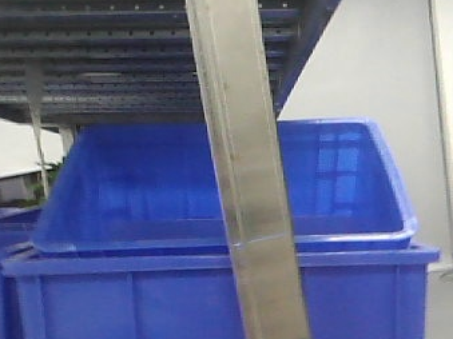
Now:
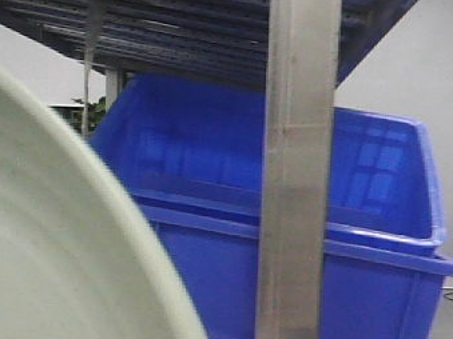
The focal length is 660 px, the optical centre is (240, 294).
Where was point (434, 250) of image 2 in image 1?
[410, 240]
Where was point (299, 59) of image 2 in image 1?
[232, 83]
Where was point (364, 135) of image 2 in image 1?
[318, 142]
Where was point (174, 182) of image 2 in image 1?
[142, 227]
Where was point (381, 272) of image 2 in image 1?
[362, 274]
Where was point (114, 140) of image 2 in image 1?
[71, 199]
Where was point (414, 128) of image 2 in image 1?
[365, 126]
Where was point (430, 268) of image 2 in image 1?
[410, 260]
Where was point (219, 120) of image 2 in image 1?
[174, 158]
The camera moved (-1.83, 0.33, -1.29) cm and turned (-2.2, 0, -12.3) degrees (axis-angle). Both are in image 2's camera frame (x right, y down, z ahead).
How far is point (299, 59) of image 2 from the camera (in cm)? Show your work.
Match in image 1: (232, 83)
Lens distortion: small
With the camera's turn undone = (232, 83) rotated by (2.2, 0, 12.3) degrees = (280, 58)
Disparity in x = 280 − 299 = -19 px
Pixels from centre = 280 − 240 = 40 px
Depth = (focal length × move right − pixels from centre × move ahead) ÷ disparity = (660 × (-1.83) − 40 × (-1.29)) ÷ (-19) = (-1207.8 − (-51.6)) ÷ (-19) = -1156.2 ÷ (-19) = 60.9 cm
